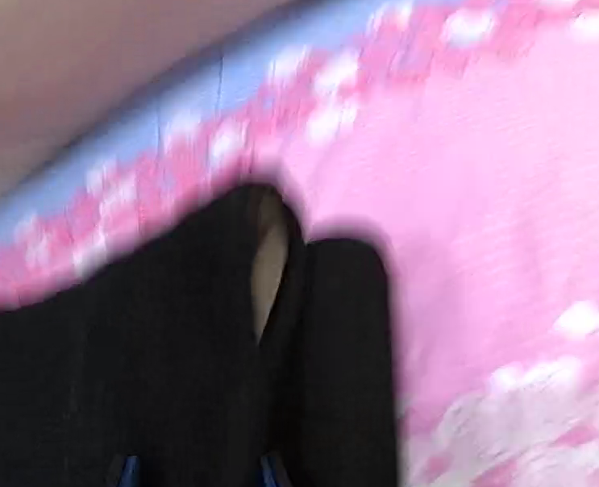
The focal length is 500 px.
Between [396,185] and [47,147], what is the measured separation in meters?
0.40

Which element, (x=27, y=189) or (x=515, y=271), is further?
(x=27, y=189)

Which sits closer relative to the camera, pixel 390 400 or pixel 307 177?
pixel 390 400

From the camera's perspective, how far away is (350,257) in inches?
6.66

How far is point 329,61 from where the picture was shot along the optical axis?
12.27 inches

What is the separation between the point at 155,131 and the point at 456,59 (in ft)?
0.77

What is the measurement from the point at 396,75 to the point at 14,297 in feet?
1.00

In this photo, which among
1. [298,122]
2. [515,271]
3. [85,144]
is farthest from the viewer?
[85,144]

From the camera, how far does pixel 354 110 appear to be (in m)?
0.27

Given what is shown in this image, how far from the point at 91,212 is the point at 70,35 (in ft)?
0.48

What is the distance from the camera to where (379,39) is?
301 millimetres

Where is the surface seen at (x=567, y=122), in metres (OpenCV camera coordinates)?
(0.117, -0.056, 0.190)

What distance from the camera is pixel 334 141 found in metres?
0.25

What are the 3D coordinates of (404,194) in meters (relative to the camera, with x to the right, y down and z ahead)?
(0.044, -0.021, 0.207)

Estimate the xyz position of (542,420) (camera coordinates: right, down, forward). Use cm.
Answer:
(7.0, 4.4, 12.0)

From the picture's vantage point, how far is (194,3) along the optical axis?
36.2cm

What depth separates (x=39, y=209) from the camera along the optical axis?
0.42 m

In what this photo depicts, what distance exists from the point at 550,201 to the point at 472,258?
40 mm

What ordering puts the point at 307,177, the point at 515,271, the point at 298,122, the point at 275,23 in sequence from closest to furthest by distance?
the point at 515,271 < the point at 307,177 < the point at 298,122 < the point at 275,23

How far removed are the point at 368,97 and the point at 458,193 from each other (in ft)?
0.32

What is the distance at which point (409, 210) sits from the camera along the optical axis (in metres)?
0.20

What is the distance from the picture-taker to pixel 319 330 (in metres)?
0.15

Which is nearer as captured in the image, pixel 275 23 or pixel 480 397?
pixel 480 397
